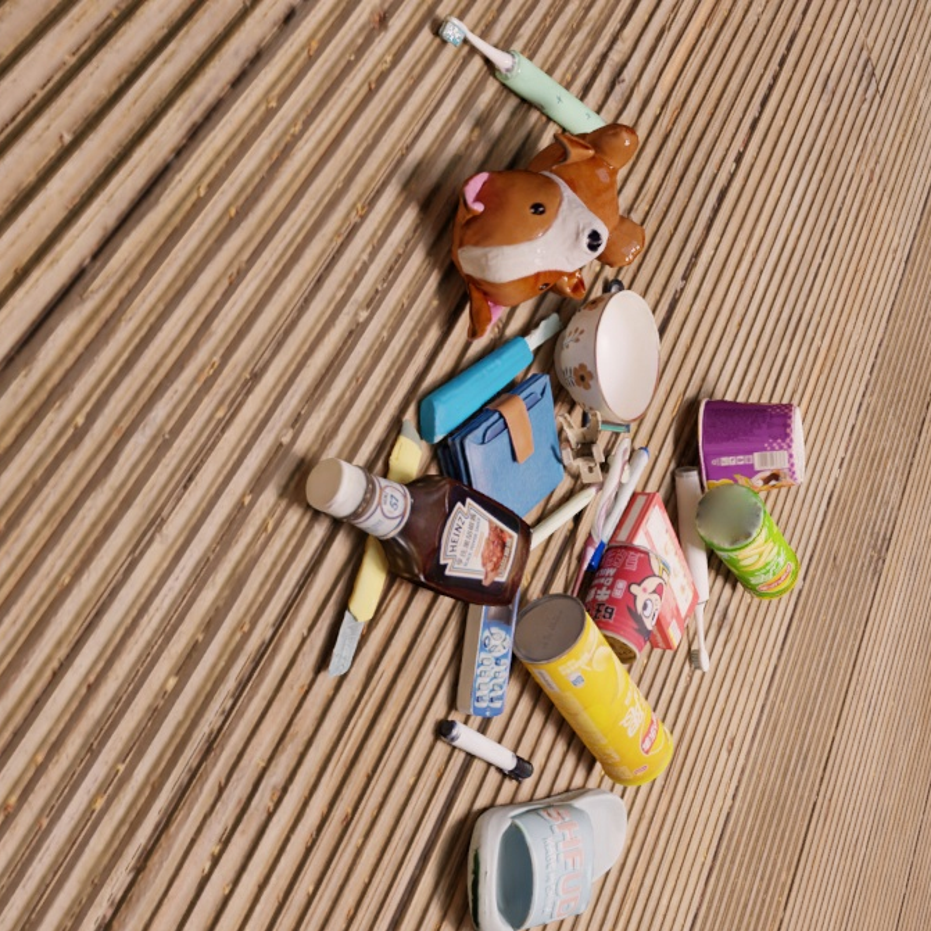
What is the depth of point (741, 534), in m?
1.30
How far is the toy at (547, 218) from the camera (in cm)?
97.9
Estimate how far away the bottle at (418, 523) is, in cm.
89.0
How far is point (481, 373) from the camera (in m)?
1.00
